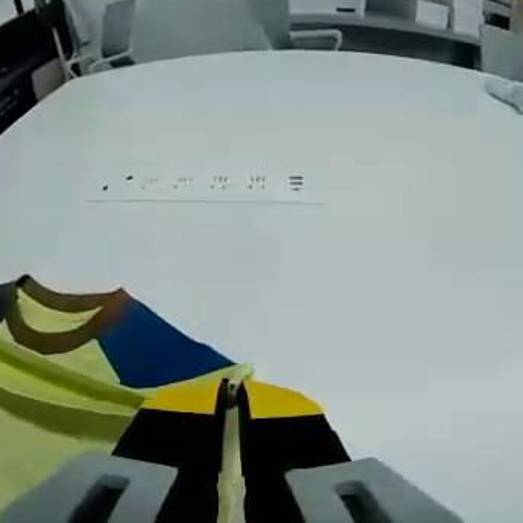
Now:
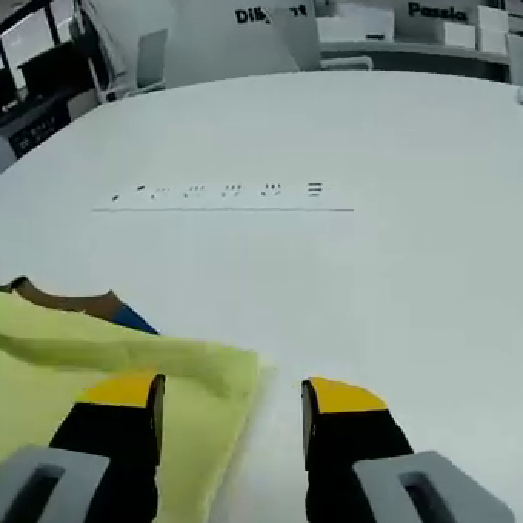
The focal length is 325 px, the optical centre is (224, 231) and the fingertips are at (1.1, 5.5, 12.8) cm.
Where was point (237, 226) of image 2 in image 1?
[228, 220]
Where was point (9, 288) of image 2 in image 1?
[14, 287]
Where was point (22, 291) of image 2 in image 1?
[27, 290]
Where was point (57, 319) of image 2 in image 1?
[70, 319]
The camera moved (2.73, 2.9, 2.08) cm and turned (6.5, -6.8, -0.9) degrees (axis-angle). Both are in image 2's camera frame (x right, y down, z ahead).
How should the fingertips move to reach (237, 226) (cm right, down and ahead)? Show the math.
In image 1: (228, 220)
Lens distortion: small
Corrected for the turn = (228, 220) rotated by (-6.5, 6.8, 0.9) degrees = (267, 257)
Parallax in y = 257 − 226 = 31 px
Pixels from centre = 257 − 231 = 26 px
Depth = (focal length × move down − pixels from centre × move ahead) / parallax = (325 × 2.9 − 26 × 2.08) / 31 = (942.5 − 54.08) / 31 = 888.42 / 31 = 28.7 cm
Right of the camera = (x − centre x) × depth / focal length = (237 − 224) × 28.7 / 325 = 1.1 cm
Down from the camera = (y − centre y) × depth / focal length = (226 − 231) × 28.7 / 325 = -0.4 cm
From the fingertips = (right, down, depth) − fingertips = (1.1, -0.4, 28.7) − (1.1, 5.5, 12.8) = (0.0, -5.9, 15.9) cm
Between the fingers? no
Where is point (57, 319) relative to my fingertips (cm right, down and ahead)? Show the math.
In image 1: (70, 319)
Lens distortion: significant, but it mostly cancels in the depth
Corrected for the turn = (70, 319) rotated by (-6.5, 6.8, 0.9) degrees = (109, 353)
Parallax in x = 109 − 57 = 52 px
Pixels from centre = 109 − 224 = -115 px
Depth = (focal length × move right − pixels from centre × move ahead) / parallax = (325 × 2.73 − (-115) × 2.08) / 52 = (887.25 − (-239.2)) / 52 = 1126.45 / 52 = 21.7 cm
Right of the camera ≈ -12.7 cm
Down from the camera ≈ 6.7 cm
From the fingertips = (right, down, depth) − fingertips = (-12.7, 6.7, 21.7) − (1.1, 5.5, 12.8) = (-13.8, 1.2, 8.9) cm
Between the fingers? no
